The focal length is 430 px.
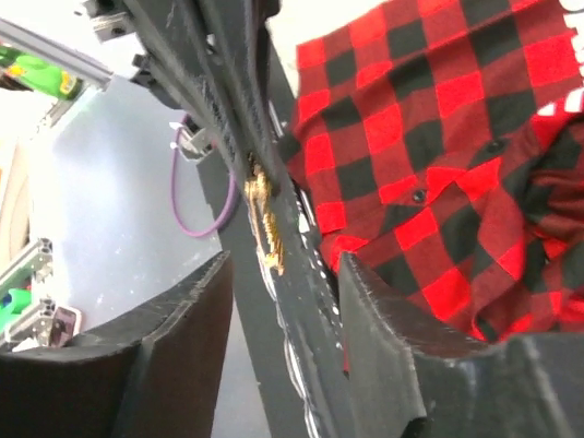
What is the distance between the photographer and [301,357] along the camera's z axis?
428mm

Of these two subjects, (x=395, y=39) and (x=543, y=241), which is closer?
(x=543, y=241)

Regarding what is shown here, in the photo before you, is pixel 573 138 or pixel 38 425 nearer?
pixel 38 425

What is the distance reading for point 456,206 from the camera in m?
0.356

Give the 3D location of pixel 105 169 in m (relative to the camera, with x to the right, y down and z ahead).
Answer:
(-0.317, -0.084, 0.731)

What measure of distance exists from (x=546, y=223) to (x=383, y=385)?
28.2cm

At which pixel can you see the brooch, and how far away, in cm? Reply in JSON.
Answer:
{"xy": [271, 238], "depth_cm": 15.0}

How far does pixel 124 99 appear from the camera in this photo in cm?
74.0

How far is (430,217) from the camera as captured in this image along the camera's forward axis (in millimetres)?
377

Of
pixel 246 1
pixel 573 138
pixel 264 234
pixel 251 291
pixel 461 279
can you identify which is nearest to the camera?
pixel 246 1

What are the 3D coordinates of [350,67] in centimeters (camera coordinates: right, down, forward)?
(6.5, -16.7, 46.6)

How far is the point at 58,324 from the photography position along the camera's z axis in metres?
0.688

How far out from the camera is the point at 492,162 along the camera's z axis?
330 millimetres

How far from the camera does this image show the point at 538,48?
34.9 cm

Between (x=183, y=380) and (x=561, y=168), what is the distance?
0.945 ft

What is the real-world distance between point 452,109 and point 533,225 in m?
0.129

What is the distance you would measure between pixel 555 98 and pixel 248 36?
305mm

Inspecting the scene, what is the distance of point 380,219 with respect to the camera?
15.81 inches
